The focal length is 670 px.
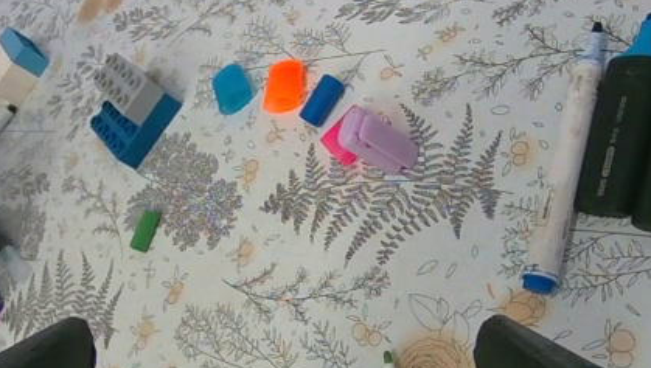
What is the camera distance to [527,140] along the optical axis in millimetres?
349

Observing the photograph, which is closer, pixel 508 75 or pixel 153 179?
pixel 508 75

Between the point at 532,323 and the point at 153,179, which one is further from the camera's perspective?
the point at 153,179

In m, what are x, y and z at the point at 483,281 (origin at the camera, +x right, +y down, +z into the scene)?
(0.077, 0.048, 0.330)

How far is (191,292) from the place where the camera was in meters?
0.438

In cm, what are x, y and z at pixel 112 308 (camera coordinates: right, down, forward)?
(-15.6, 9.1, 47.7)

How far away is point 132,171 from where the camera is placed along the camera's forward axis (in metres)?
0.530

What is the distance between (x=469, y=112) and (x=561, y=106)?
0.160 feet

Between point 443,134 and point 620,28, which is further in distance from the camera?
point 443,134

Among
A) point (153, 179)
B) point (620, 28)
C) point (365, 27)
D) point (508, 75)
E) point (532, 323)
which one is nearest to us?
point (532, 323)

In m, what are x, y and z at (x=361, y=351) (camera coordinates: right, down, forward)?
(0.018, 0.089, 0.351)

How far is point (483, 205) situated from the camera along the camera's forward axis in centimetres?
34.7

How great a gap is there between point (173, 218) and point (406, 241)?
0.629 feet

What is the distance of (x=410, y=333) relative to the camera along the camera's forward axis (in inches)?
13.36

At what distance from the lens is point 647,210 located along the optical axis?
0.292 meters

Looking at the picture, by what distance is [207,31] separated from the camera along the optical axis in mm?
547

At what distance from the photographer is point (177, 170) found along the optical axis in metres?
0.499

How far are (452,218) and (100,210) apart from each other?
1.011 feet

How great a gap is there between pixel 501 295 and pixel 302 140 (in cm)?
17.3

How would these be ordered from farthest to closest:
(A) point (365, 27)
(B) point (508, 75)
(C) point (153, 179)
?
(C) point (153, 179) > (A) point (365, 27) > (B) point (508, 75)

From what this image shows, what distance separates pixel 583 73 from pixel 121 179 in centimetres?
35.5

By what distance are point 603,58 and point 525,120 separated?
45 mm

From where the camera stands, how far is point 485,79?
1.242ft
